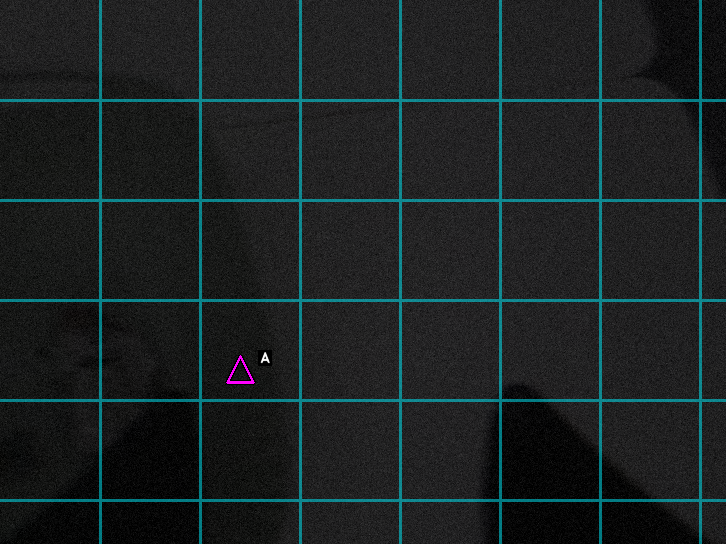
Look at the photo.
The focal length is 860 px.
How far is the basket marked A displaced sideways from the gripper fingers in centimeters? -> 4 cm to the left
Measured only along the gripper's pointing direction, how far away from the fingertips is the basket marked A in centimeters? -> 22 cm
